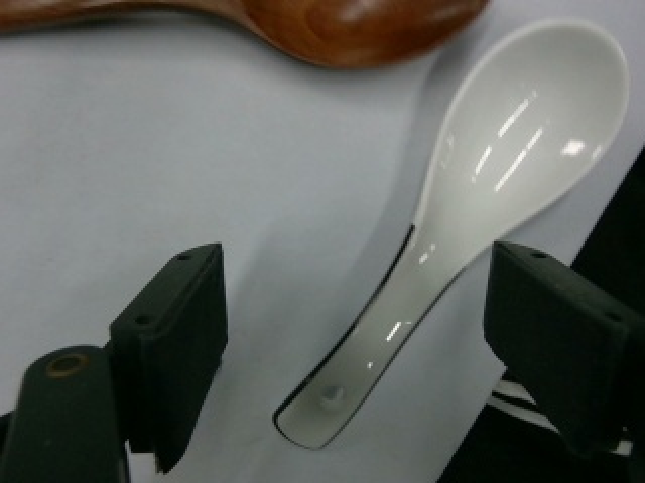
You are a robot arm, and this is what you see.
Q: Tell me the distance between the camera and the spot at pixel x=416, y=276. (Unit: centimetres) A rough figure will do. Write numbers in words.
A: Thirteen centimetres
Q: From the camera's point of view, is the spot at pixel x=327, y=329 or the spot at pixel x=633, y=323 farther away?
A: The spot at pixel x=327, y=329
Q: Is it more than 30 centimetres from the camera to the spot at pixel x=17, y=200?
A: No
